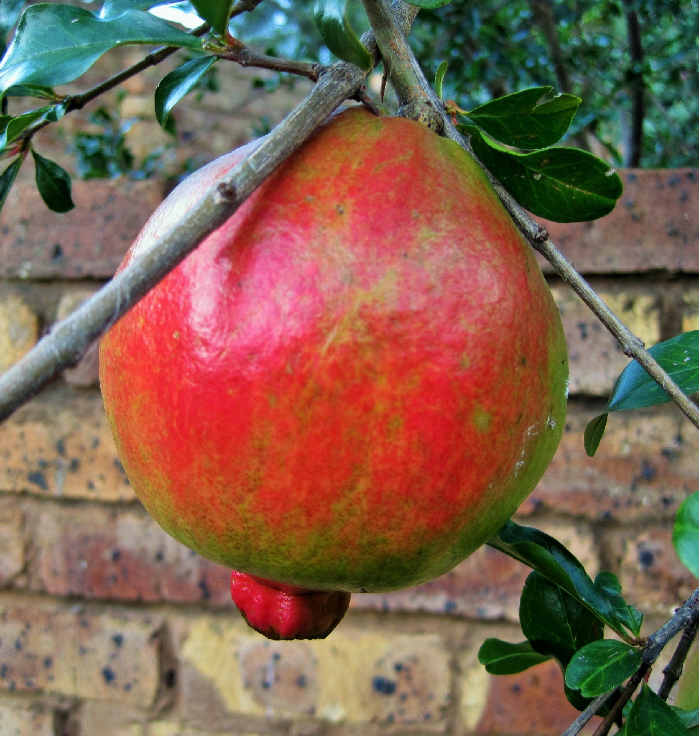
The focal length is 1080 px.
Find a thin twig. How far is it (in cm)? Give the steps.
Pixel: (275, 63)
Edge pixels: (219, 55), (323, 71)
Size in pixels = √((323 − 219)² + (71 − 55)²) = 105 px
True size ≈ 2.1 cm
Distance = focal length × true size / size in pixels = 1080 × 2.1 / 105 = 21.6 cm
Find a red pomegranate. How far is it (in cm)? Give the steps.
Pixel: (339, 374)
Edge pixels: (236, 602), (446, 142)
Size in pixels = √((446 − 236)² + (602 − 142)²) = 506 px
True size ≈ 9.7 cm
Distance = focal length × true size / size in pixels = 1080 × 9.7 / 506 = 20.7 cm
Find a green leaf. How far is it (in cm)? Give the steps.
Pixel: (555, 180)
Edge pixels: (476, 155), (616, 199)
Size in pixels = √((616 − 476)² + (199 − 155)²) = 147 px
True size ≈ 3.1 cm
Distance = focal length × true size / size in pixels = 1080 × 3.1 / 147 = 22.8 cm
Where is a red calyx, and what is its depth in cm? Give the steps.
Pixel: (287, 608)
Edge pixels: (231, 595), (341, 618)
Size in pixels = √((341 − 231)² + (618 − 595)²) = 112 px
True size ≈ 2.5 cm
Distance = focal length × true size / size in pixels = 1080 × 2.5 / 112 = 24.1 cm
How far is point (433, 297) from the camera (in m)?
0.20
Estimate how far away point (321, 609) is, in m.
0.24
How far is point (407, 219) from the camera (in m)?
0.21
